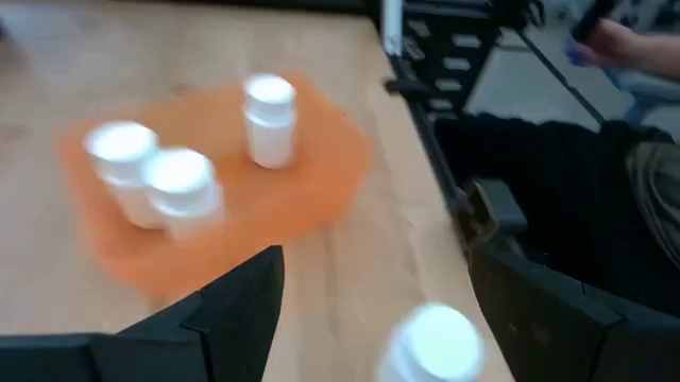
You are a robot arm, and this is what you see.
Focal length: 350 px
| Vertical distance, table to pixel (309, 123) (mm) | 39 |
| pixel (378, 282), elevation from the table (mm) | 0 |
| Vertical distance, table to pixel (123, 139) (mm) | 68 |
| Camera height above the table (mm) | 226 |
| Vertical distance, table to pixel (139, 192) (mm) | 42 |
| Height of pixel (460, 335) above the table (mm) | 67 |
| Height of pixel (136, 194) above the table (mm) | 40 |
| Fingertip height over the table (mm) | 131 |
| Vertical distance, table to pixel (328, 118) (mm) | 54 |
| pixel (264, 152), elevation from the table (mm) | 20 |
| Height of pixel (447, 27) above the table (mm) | 0 |
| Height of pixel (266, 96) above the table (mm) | 68 |
